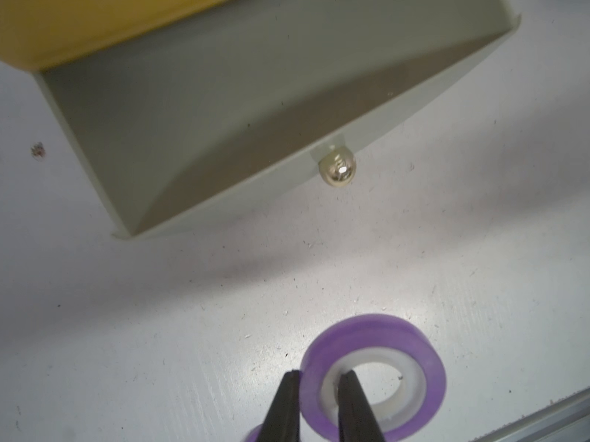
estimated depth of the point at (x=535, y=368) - 9 in
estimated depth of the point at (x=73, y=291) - 7 in
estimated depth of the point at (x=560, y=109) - 10 in
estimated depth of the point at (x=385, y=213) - 9 in
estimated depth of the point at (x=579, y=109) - 10 in
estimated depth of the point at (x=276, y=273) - 8 in
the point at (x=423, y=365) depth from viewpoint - 4 in
